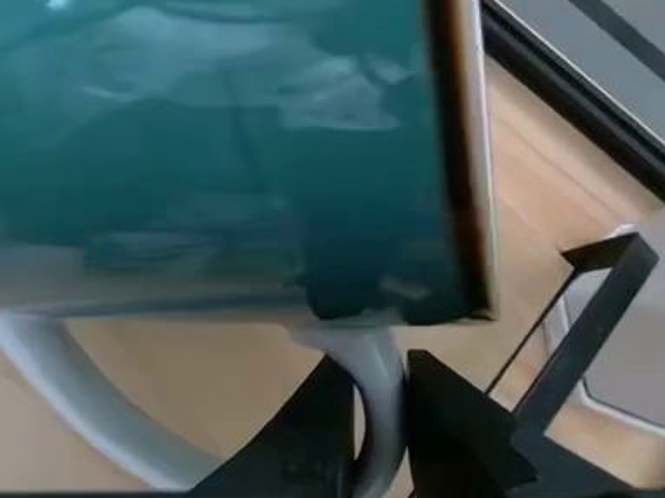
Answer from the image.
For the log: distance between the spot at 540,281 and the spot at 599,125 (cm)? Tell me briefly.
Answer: roughly 22.8 cm
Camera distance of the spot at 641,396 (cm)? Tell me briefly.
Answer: 30.7 cm or so.
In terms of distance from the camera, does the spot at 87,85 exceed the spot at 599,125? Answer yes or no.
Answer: No
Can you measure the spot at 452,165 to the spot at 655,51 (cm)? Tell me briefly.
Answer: Close to 177.3 cm.
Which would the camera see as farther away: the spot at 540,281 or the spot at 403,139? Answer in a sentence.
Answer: The spot at 540,281 sits farther back.
